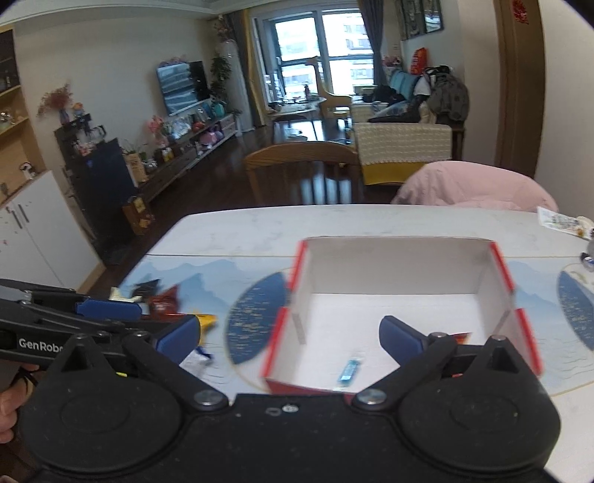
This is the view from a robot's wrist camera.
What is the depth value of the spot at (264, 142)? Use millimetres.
About 3824 millimetres
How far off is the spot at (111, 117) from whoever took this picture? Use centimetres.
About 217.8 centimetres
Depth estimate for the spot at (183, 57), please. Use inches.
About 120.6 inches
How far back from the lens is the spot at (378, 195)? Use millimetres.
About 2002 millimetres
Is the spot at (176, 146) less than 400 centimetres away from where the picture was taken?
Yes
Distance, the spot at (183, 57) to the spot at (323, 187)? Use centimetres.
About 299.9 centimetres
